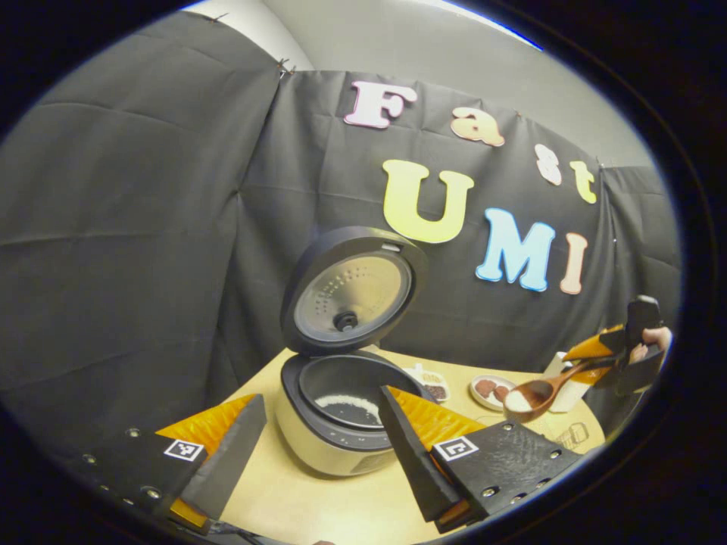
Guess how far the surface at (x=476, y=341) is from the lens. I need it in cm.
91 centimeters.
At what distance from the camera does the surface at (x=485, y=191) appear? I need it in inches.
33 inches.
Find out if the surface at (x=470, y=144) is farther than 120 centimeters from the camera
No.
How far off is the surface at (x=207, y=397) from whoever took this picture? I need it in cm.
74 centimeters.
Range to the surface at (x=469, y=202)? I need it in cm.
86 centimeters.
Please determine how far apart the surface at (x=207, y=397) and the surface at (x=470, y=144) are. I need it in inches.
65 inches.
